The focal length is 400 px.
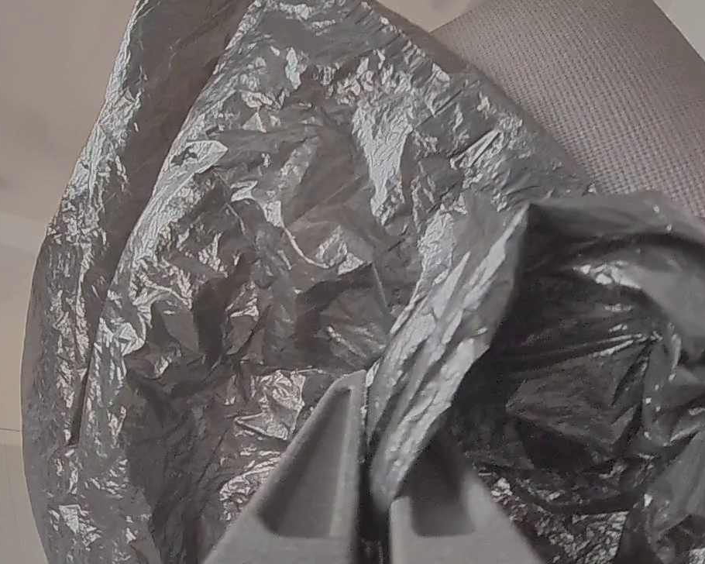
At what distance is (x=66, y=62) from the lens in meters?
0.299

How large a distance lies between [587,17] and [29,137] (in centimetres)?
47.2

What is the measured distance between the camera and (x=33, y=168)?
345 mm

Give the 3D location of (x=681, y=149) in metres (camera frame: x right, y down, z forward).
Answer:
(0.092, -0.031, 0.086)

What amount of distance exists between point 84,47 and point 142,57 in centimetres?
26.7

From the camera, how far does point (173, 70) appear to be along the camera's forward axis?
14.4 centimetres

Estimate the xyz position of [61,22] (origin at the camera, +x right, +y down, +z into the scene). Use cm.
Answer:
(-28.0, -22.3, 27.1)

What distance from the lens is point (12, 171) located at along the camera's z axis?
333mm

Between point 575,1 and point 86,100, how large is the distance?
16.96 inches

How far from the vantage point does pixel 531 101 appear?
11.2 centimetres

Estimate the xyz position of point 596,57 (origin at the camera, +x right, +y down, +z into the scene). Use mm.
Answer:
(80, -69, 102)

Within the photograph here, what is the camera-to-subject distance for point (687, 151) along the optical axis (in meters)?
0.086

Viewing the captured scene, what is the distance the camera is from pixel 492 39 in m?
0.125

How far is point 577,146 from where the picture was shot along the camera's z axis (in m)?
0.102

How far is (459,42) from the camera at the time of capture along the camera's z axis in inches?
5.25
